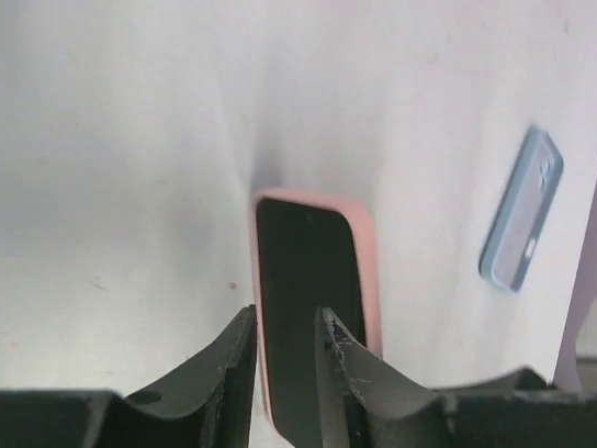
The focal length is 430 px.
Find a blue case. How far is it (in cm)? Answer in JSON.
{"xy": [511, 242], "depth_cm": 41.5}
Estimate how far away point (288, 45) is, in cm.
22.2
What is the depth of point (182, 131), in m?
0.197
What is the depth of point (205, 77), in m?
0.198
